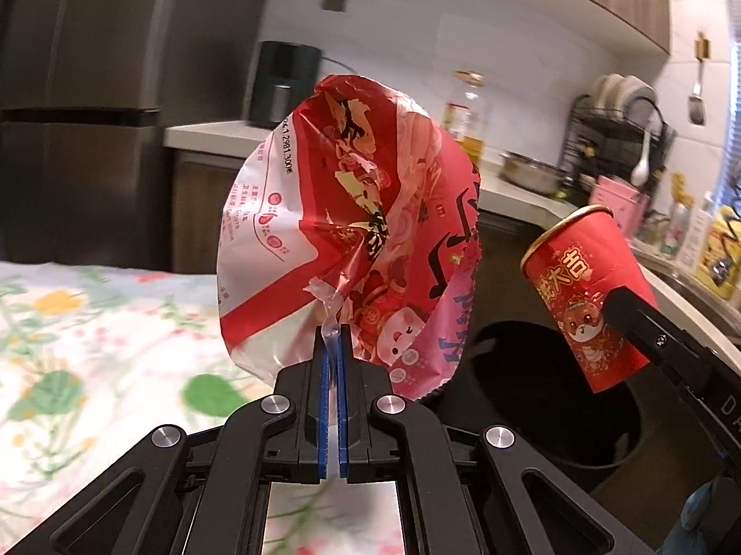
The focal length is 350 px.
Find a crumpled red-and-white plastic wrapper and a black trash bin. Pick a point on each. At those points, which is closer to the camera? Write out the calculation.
Crumpled red-and-white plastic wrapper: at (355, 242), depth ~ 13.1 cm
Black trash bin: at (556, 431), depth ~ 33.5 cm
Depths: 13.1 < 33.5
Answer: crumpled red-and-white plastic wrapper
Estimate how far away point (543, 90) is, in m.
1.136
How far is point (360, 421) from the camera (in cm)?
7.8
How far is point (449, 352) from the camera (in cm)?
12.5
